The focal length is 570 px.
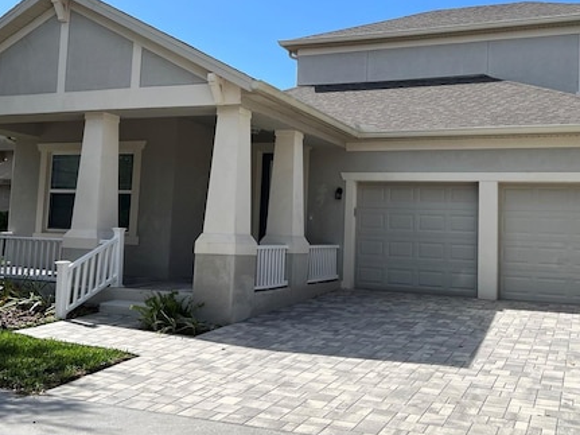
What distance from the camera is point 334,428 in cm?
456

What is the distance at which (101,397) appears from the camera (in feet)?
17.8

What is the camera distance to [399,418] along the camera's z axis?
479 centimetres

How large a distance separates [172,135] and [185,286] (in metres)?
3.02

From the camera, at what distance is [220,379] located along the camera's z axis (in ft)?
19.8

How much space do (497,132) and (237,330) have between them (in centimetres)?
624

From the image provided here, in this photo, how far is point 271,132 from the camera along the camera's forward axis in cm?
1211

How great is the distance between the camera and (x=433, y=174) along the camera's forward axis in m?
11.5

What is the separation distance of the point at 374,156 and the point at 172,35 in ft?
16.8

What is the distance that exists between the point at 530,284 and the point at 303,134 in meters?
5.36

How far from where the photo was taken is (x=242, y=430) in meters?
4.56

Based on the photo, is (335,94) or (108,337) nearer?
(108,337)

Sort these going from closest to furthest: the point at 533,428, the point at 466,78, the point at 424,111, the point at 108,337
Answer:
the point at 533,428 → the point at 108,337 → the point at 424,111 → the point at 466,78

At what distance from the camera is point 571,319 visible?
9.26m

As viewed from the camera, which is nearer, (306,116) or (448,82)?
(306,116)

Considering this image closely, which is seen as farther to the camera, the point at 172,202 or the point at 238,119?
the point at 172,202

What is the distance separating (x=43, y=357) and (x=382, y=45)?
12411 millimetres

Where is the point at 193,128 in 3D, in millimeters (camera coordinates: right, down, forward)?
(-2033, -1884, 12043)

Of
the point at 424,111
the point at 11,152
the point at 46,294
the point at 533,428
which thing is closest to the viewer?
the point at 533,428

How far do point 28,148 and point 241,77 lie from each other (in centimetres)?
716

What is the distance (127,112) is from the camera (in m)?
9.54

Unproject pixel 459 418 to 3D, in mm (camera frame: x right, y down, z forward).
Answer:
(1423, 1674, 4771)

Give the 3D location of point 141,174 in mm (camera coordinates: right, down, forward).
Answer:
(-2999, -890, 11729)
